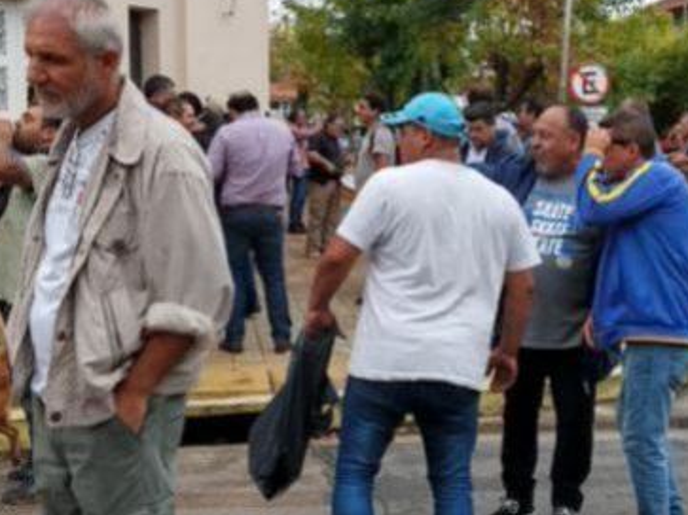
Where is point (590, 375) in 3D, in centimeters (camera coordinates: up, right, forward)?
(-49, 102, 517)

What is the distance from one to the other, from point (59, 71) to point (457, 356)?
1704 millimetres

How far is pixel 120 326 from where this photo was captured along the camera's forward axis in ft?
9.26

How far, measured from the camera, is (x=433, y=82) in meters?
23.3

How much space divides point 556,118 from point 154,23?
8.79m

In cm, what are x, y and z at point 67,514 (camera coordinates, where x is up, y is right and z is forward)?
(-62, -67, 304)

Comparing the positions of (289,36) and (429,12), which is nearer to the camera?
(429,12)

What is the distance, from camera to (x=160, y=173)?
284 centimetres

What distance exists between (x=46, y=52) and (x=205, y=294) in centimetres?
66

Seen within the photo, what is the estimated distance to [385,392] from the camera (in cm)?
405

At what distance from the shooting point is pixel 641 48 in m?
33.4

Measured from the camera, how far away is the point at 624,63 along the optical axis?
111ft

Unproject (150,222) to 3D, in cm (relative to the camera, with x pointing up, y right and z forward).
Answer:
(8, -44, 283)

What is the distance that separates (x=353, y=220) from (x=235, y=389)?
12.0 feet

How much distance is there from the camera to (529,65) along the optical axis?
20037 millimetres

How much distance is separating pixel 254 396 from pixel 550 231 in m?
2.80

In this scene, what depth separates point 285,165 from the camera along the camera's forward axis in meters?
8.44

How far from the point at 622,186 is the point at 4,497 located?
3149 mm

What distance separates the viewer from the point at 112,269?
2853mm

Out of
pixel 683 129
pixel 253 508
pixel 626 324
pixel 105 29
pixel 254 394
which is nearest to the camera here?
pixel 105 29

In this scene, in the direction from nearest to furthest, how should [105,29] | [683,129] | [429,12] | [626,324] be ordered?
[105,29] → [626,324] → [683,129] → [429,12]

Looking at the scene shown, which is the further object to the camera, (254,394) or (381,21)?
(381,21)

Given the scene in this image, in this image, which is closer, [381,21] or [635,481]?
[635,481]
